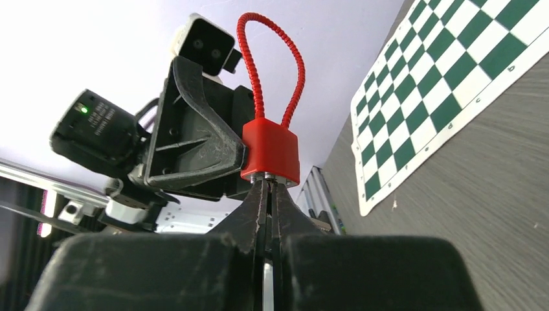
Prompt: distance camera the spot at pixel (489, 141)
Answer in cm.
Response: That's 25.4 cm.

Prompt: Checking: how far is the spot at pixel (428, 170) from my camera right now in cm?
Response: Depth: 31.9 cm.

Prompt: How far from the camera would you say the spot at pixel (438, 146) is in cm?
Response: 31.6 cm, roughly.

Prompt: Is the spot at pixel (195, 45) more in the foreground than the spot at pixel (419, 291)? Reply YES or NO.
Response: NO

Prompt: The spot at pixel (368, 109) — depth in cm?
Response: About 53.7 cm from the camera.

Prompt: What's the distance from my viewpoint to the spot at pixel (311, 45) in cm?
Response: About 65.1 cm.

